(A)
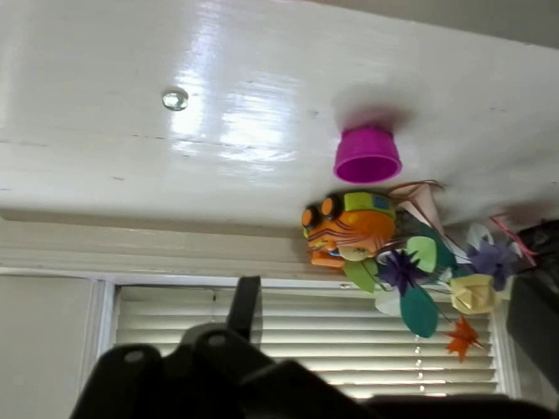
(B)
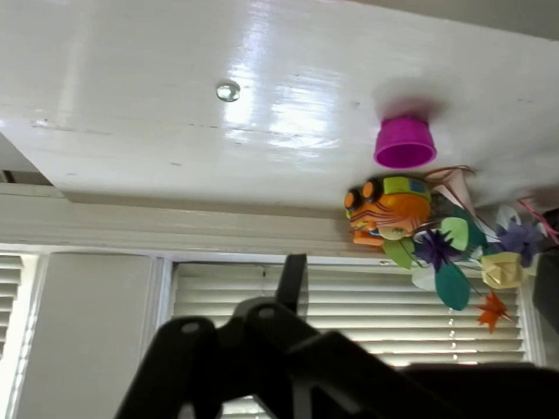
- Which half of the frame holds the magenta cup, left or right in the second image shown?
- right
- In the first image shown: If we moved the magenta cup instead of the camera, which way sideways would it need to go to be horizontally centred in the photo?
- left
